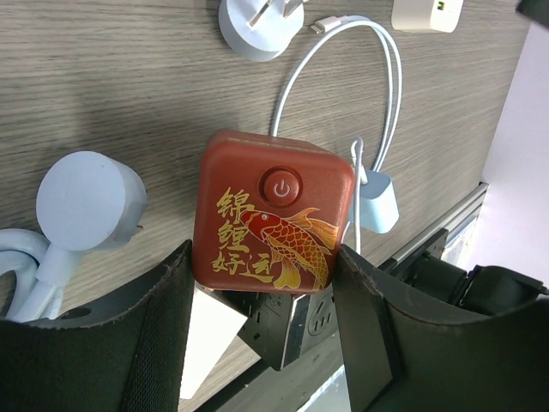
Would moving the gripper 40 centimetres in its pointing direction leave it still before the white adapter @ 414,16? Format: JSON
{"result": false}

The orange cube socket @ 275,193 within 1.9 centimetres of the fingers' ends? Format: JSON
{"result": false}

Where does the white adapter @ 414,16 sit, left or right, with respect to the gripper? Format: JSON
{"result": "right"}

